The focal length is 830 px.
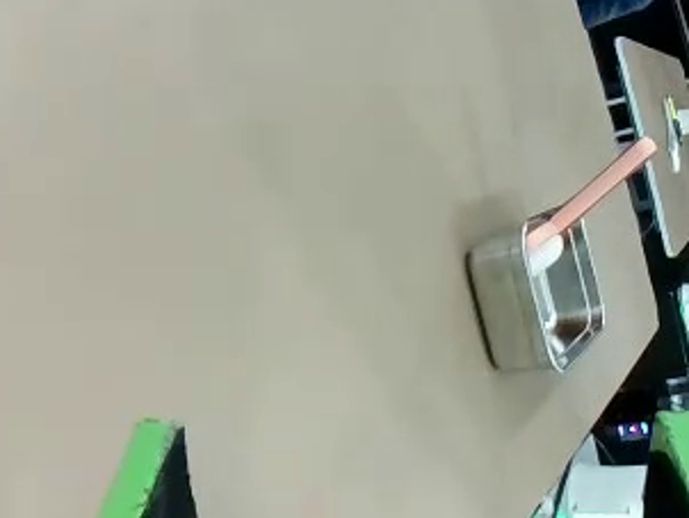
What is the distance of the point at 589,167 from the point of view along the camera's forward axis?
1046 mm

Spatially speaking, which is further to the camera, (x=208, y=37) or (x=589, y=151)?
(x=589, y=151)

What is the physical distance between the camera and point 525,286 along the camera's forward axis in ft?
2.035

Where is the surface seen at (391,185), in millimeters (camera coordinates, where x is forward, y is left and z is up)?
(583, -33, 51)

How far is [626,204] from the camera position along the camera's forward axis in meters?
1.177

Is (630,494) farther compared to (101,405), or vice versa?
(630,494)

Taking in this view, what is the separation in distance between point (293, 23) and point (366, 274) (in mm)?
167

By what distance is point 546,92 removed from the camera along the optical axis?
94.4 centimetres

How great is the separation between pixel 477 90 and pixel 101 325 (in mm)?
507

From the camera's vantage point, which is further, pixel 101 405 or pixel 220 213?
pixel 220 213

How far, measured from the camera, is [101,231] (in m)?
0.354

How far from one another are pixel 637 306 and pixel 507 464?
0.533 meters

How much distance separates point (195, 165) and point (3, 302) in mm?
140

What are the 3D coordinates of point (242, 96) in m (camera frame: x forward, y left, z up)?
(0.459, 0.058, 0.091)

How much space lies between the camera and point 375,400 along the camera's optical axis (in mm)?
511

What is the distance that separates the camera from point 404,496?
0.513 metres

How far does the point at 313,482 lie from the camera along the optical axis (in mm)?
441
